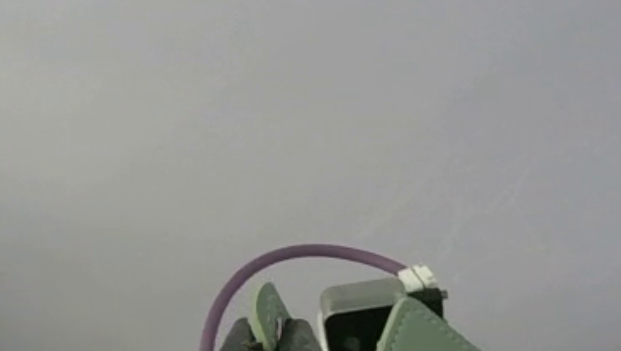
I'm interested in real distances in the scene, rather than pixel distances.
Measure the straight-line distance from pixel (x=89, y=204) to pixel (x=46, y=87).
About 12.4 centimeters
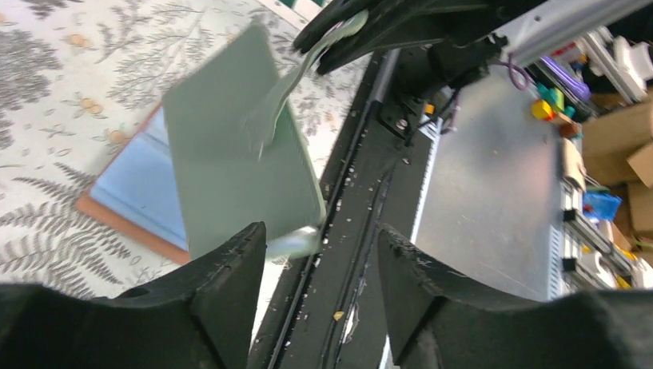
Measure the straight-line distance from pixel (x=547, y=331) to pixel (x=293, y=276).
About 34.0 centimeters
